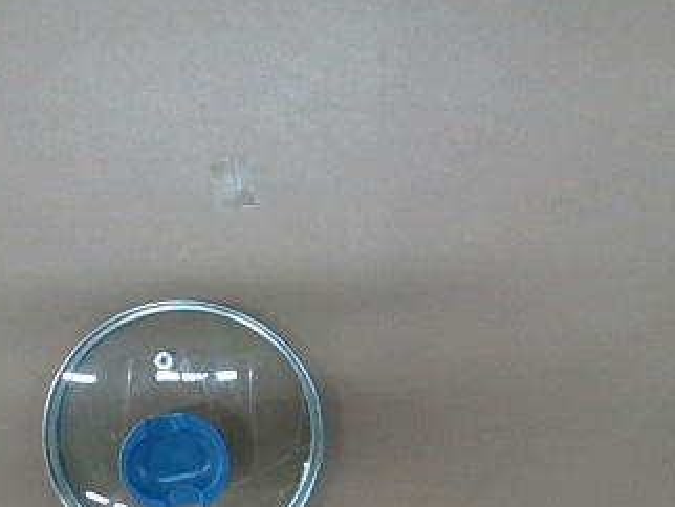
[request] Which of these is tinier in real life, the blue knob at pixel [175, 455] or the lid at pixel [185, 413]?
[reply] blue knob
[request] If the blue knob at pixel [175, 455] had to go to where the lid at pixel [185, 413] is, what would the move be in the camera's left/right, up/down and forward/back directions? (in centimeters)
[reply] right: 0.6, then up: 2.4, then back: 0.1
